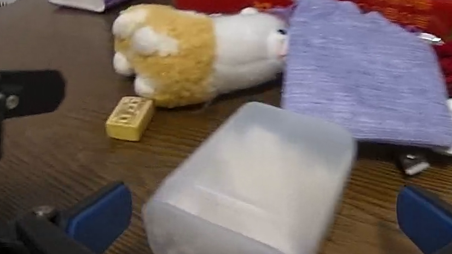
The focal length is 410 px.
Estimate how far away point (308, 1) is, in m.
0.292
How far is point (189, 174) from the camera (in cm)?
16.2
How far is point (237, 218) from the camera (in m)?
0.143
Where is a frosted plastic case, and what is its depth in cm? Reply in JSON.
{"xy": [250, 198], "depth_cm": 15.1}
